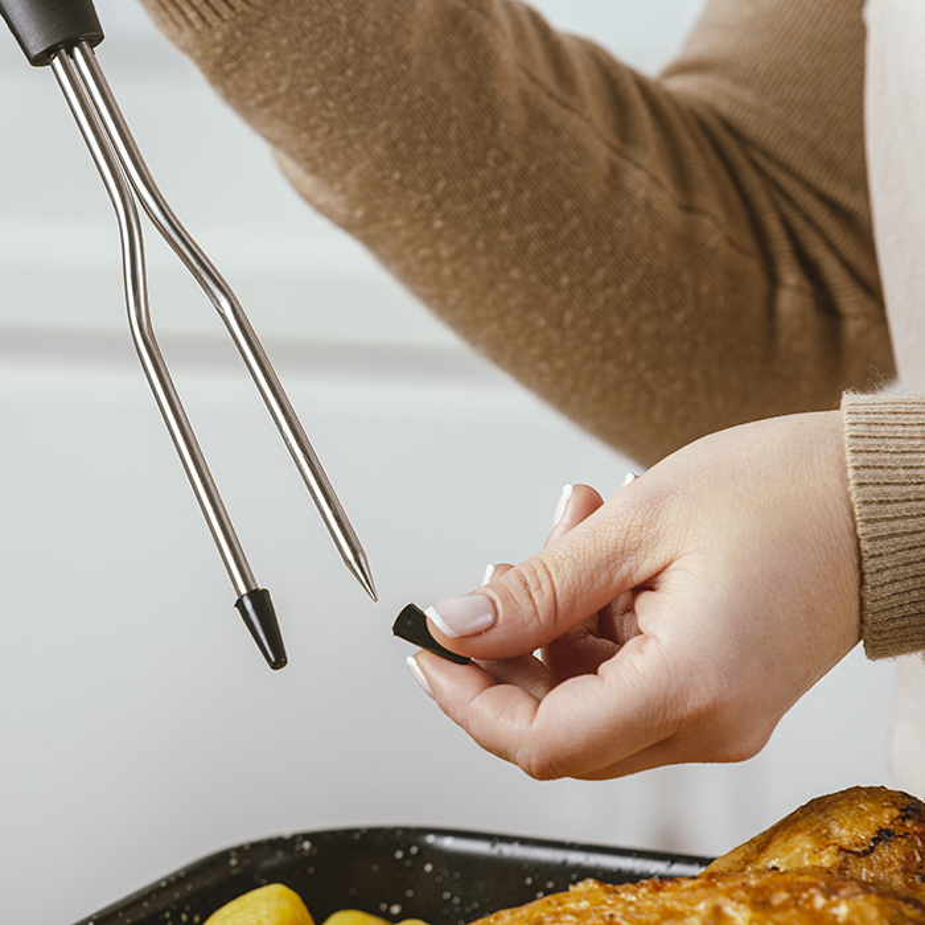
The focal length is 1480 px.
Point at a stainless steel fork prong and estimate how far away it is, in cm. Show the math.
Position in the image: (227, 313)
Endpoints: (77, 48), (374, 599)
Apparent size = sqrt((374 - 77)**2 + (599 - 48)**2) = 626 px
Real size ~ 14.6 cm
Distance = focal length * real size / apparent size = 1480 * 14.6 / 626 = 34.5 cm
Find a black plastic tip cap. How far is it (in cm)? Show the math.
Position in the image: (263, 625)
Endpoints: (249, 591), (280, 667)
Apparent size = sqrt((280 - 249)**2 + (667 - 591)**2) = 82 px
Real size ~ 1.8 cm
Distance = focal length * real size / apparent size = 1480 * 1.8 / 82 = 32.5 cm
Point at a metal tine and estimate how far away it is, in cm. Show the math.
Position in the image: (156, 366)
Endpoints: (61, 54), (278, 667)
Apparent size = sqrt((278 - 61)**2 + (667 - 54)**2) = 650 px
Real size ~ 15.0 cm
Distance = focal length * real size / apparent size = 1480 * 15.0 / 650 = 34.2 cm
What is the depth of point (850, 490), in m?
0.385
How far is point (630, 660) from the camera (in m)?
0.365
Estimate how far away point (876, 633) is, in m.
0.401
